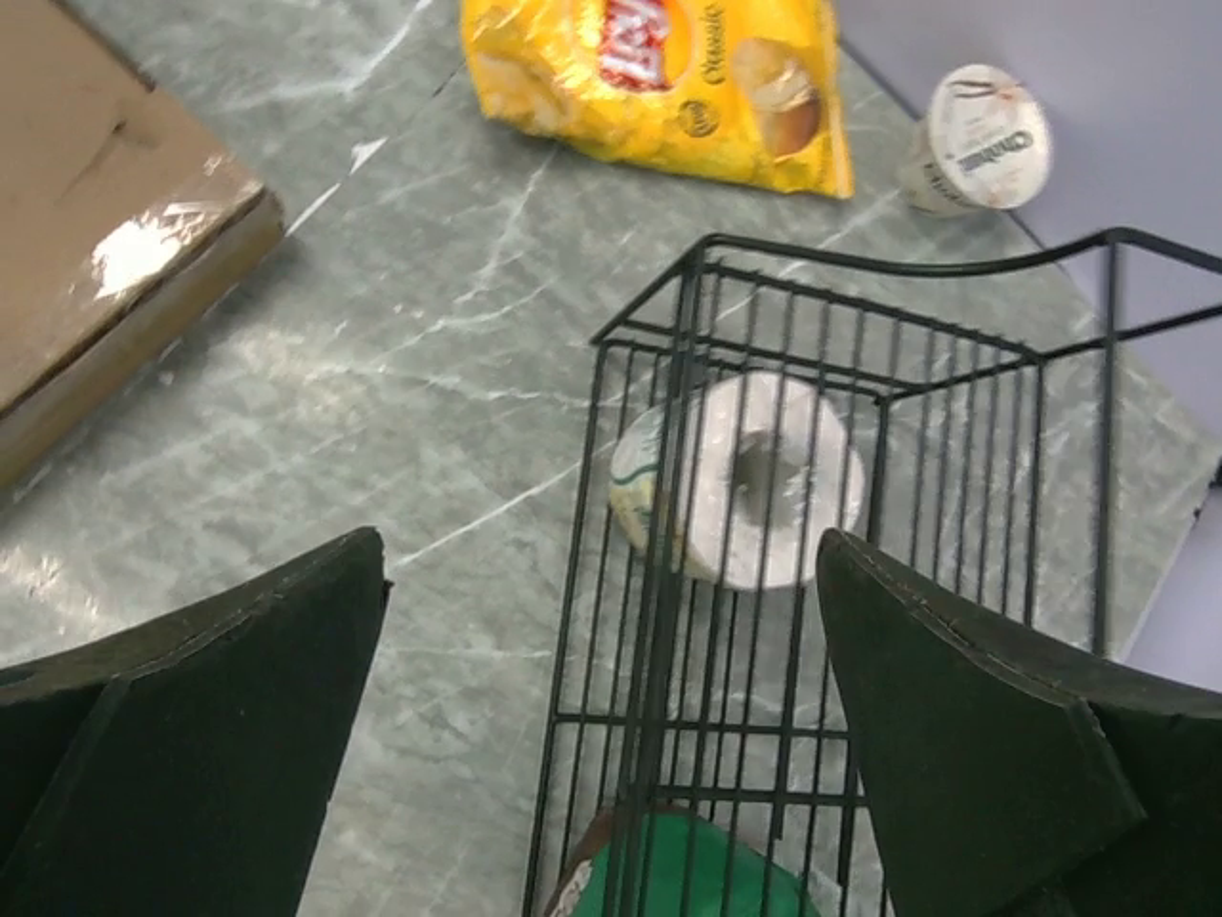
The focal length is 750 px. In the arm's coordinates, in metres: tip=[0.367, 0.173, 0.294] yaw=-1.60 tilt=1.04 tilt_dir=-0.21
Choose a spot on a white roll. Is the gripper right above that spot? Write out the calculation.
White roll: pixel (757, 478)
Spot straight below the gripper: (478, 557)
Error right in the image ≈ 0.116 m
Error up in the image ≈ 0.035 m
Image right, in the arm's axes = (cos(yaw), sin(yaw)) = (cos(-1.60), sin(-1.60)) = (-0.029, -1.000)
Image up, in the arm's axes = (-sin(yaw), cos(yaw)) = (1.000, -0.029)
Move = error right × image right + error up × image up = 0.116 × (-0.029, -1.000) + 0.035 × (1.000, -0.029) = (0.032, -0.117) m
Target = tip + move = (0.367, 0.173) + (0.032, -0.117) = (0.399, 0.056) m
Distance to move = √(0.032² + (-0.117)²) = 0.121 m
Lined up (within 0.02 m)? 0.121 ≥ 0.02, so no
